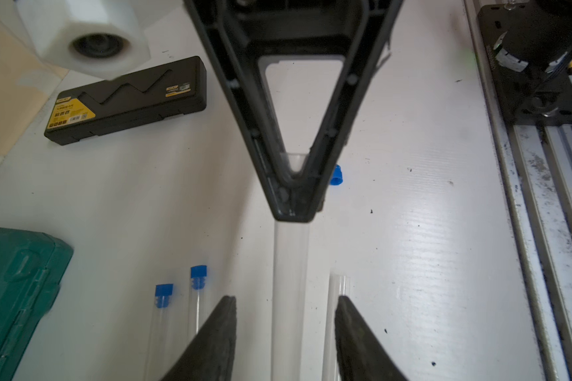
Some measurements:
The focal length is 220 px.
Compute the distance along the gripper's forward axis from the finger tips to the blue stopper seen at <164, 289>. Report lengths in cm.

around 9.4cm

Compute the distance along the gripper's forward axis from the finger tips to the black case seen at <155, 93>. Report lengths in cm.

around 28.7cm

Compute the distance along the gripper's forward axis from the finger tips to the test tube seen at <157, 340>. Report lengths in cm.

around 6.6cm

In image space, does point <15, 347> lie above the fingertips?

no

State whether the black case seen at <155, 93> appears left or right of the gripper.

left

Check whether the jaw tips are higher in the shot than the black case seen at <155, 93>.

no

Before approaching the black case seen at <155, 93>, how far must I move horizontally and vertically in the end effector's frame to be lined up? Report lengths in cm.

19.4cm to the left, 4.9cm up

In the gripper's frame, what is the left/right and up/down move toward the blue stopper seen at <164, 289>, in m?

0.125m to the left, 0.106m down

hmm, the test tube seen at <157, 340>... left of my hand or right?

left

